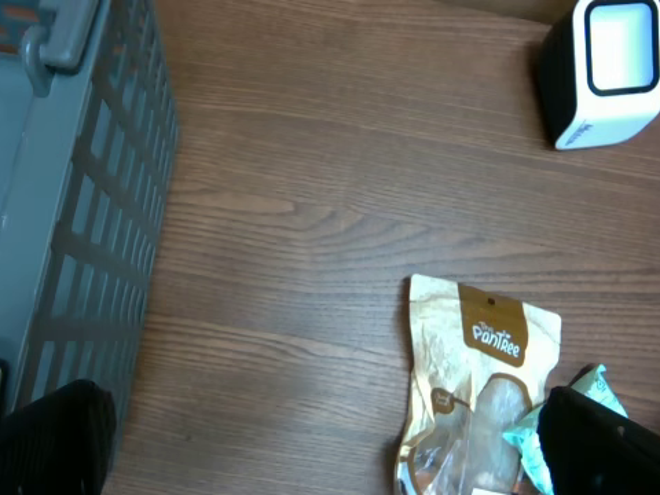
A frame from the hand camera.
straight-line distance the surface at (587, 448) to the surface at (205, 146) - 40.4 centimetres.
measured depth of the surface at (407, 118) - 45.4 centimetres.
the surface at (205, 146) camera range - 42.4 centimetres.
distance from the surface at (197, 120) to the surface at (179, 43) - 8.6 centimetres.
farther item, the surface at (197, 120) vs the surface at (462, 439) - The surface at (197, 120).
